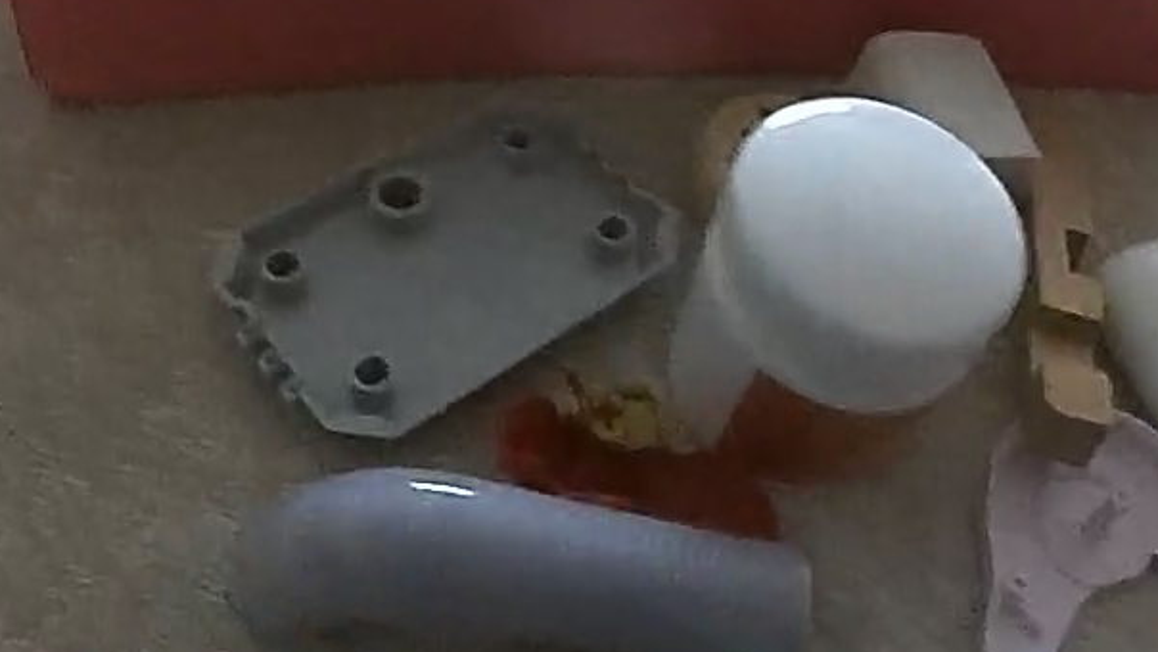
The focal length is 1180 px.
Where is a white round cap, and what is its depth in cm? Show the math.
Position in the image: (873, 252)
Endpoints: (730, 167), (987, 339)
Apparent size = √((987 - 730)² + (339 - 167)²) = 309 px
Actual size ≈ 3.9 cm
Distance = focal length × actual size / apparent size = 1180 × 3.9 / 309 = 14.9 cm
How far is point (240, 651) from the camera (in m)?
0.149
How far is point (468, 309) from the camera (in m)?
0.175
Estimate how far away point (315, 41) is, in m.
0.191
